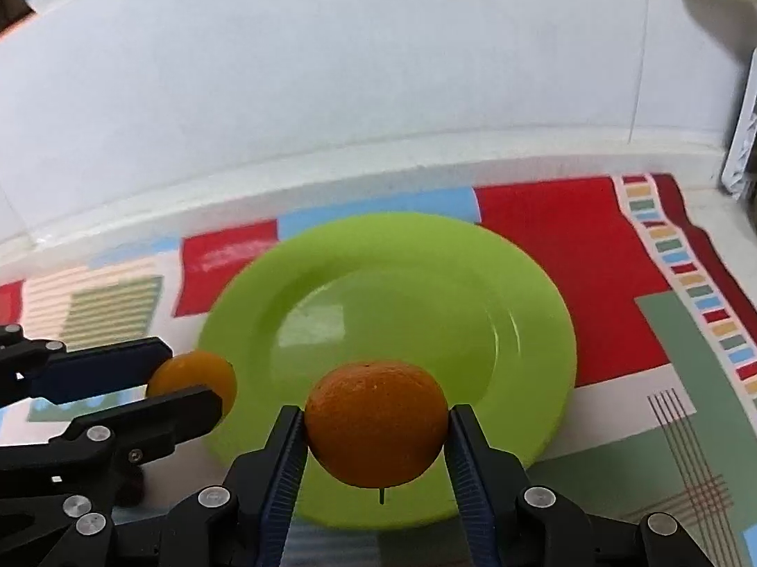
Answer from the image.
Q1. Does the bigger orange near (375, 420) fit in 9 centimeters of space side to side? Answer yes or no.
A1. Yes

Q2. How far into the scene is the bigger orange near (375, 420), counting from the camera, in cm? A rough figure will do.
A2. 11 centimeters

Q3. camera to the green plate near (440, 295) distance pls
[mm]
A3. 266 millimeters

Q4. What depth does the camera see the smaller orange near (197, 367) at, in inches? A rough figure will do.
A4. 6 inches

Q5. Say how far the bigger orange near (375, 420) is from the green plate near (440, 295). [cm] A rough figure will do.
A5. 17 centimeters

